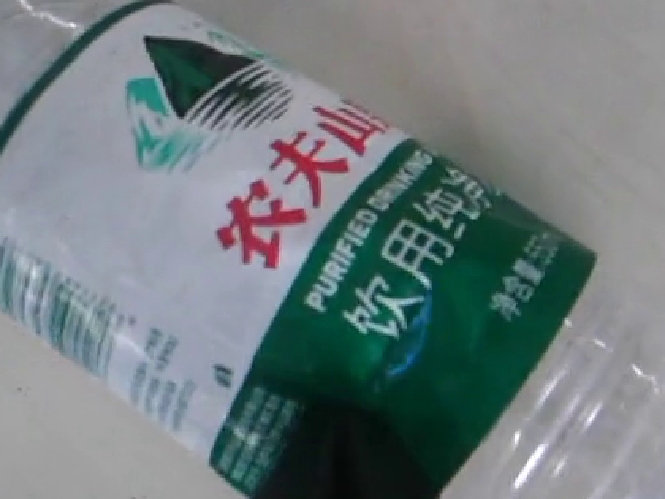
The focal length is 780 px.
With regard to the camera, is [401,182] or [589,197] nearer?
[401,182]

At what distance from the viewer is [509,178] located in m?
0.15

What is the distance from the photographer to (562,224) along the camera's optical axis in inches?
5.76

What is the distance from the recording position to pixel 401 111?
153 mm

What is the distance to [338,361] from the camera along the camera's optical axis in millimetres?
105

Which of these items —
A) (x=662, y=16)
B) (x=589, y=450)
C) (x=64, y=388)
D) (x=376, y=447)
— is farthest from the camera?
(x=64, y=388)

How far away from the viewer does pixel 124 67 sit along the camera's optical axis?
0.410ft

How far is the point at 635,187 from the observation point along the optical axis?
0.461 ft

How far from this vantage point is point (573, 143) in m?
0.14

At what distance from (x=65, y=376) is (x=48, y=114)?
3.69 inches

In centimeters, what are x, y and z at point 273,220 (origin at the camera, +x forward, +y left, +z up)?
(11.1, 0.8, 0.4)

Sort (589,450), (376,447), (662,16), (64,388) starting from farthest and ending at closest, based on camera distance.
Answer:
(64,388)
(589,450)
(662,16)
(376,447)

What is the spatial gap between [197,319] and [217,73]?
39 millimetres

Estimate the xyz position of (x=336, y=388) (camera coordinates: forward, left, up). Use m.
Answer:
(0.106, -0.001, -0.019)

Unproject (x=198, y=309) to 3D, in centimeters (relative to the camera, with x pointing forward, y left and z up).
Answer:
(11.2, 1.9, -0.9)

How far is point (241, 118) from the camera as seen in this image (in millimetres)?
120

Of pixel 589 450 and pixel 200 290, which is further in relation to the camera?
pixel 589 450

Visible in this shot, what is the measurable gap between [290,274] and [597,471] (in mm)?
84

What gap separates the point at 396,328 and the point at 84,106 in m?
0.06

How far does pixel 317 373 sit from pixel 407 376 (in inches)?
0.49

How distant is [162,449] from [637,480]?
0.11 metres

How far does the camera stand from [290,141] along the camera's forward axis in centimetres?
11.7

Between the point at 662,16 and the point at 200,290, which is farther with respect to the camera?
the point at 662,16
